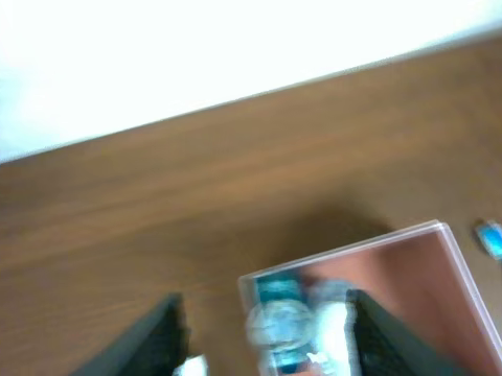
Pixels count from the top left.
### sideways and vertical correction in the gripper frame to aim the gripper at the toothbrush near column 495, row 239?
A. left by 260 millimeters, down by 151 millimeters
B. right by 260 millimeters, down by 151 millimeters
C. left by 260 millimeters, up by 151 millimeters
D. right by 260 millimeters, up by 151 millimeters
B

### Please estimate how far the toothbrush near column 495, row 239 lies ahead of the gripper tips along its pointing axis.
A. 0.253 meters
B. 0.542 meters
A

